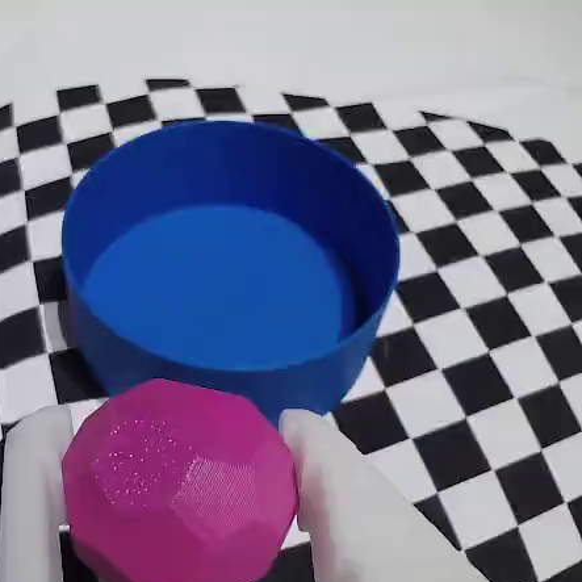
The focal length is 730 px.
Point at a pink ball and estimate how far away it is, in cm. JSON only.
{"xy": [180, 489], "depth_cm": 9.7}
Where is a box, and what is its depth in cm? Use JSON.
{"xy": [230, 262], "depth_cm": 25.4}
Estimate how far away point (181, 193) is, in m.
0.263
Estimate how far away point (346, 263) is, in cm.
25.3
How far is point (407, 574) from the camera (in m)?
0.075
